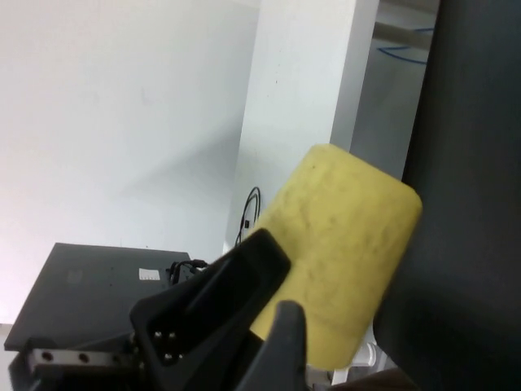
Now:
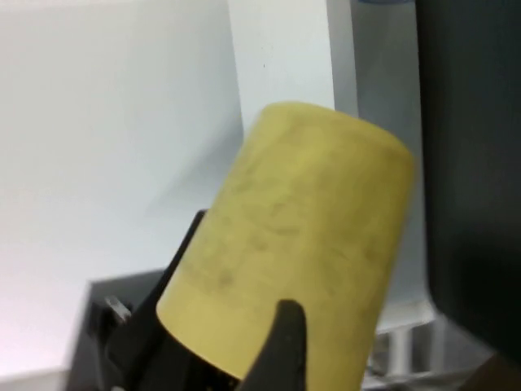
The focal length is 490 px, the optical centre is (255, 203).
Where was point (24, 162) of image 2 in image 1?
[21, 113]
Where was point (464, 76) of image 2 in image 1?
[451, 137]
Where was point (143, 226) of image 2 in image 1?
[119, 204]
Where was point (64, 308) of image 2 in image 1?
[20, 264]
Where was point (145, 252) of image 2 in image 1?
[114, 229]
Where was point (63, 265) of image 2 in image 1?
[30, 221]
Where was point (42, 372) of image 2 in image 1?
out of view
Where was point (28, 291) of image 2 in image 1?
out of view
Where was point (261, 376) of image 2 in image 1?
on the gripper
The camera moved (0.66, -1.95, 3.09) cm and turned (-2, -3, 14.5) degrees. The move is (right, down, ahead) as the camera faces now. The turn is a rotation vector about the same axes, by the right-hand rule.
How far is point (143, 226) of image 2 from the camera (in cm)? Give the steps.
Same point in image 1: (119, 204)
Lens distortion: small
Without the rotation = (119, 204) rotated by (2, 3, -14.5) degrees = (148, 218)
Disparity in y = 218 − 226 = -8 px, too small to triangulate
Depth ≈ 115.3 cm
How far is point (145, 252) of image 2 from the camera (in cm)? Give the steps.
Same point in image 1: (114, 229)
Lens distortion: small
Without the rotation = (114, 229) rotated by (2, 3, -14.5) degrees = (150, 243)
Disparity in y = 243 − 252 = -9 px, too small to triangulate
Depth ≈ 117.5 cm
